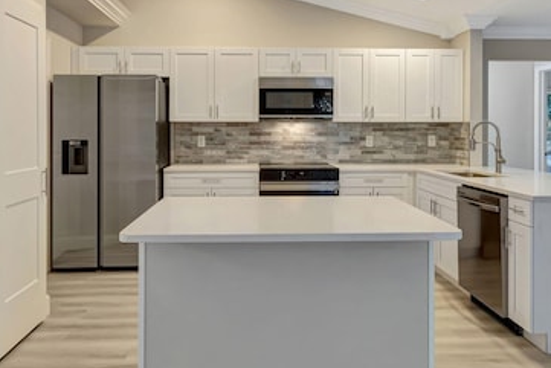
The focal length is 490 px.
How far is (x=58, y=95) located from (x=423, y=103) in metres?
3.50

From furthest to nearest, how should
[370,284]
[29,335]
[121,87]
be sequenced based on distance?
[121,87] > [29,335] > [370,284]

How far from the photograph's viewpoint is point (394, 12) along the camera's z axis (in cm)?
504

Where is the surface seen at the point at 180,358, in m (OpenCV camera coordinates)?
(-0.37, 0.68, 2.00)

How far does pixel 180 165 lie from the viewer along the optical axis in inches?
196

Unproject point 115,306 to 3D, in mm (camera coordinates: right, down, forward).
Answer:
(-1157, 870, 3627)

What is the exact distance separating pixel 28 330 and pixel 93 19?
9.69 ft

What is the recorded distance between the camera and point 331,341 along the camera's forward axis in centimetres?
205

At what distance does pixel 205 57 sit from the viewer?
480 cm

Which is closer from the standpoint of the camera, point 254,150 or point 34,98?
point 34,98

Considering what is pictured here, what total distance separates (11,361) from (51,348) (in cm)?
22

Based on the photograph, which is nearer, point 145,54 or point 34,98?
point 34,98

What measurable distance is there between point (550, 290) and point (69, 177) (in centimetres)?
375

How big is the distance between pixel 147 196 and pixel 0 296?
1821 millimetres

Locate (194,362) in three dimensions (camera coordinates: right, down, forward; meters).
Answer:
(-0.32, 0.70, 2.01)

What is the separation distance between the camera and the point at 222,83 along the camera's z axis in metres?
4.84

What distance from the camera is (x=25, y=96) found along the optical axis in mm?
2902

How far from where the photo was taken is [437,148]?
5.36 m

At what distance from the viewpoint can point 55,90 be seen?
4255 millimetres

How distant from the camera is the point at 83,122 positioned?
170 inches

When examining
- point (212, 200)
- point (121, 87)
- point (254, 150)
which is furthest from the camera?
point (254, 150)

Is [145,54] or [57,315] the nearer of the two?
[57,315]

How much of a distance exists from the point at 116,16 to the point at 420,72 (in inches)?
122
